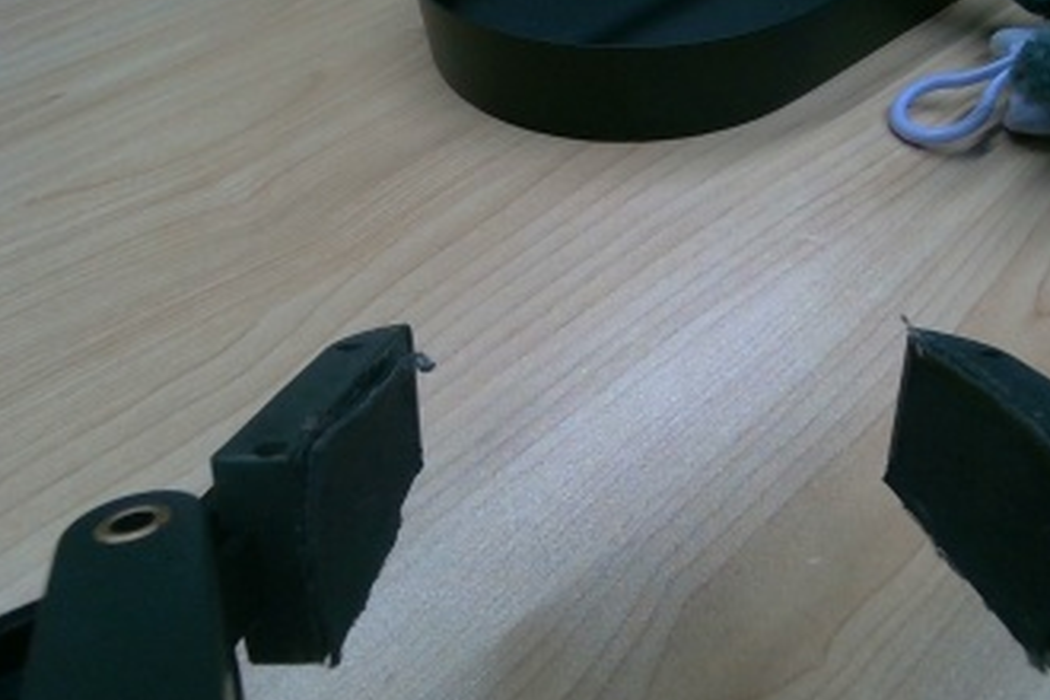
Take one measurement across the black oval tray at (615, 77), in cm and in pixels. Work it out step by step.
Real size ≈ 14.7 cm
Opposite edges: (431, 44), (879, 44)
Size in the image = 879 - 431 = 448 px
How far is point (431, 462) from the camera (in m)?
0.147
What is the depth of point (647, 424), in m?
0.149
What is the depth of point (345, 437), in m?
0.076
